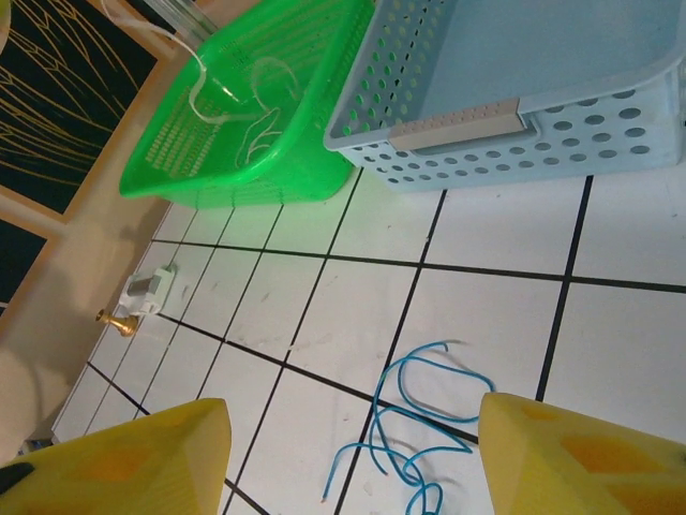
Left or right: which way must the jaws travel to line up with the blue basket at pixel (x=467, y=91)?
right
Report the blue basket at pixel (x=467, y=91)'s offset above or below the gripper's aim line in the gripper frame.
4.2 centimeters up
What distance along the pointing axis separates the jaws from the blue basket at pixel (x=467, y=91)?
31.3 centimeters
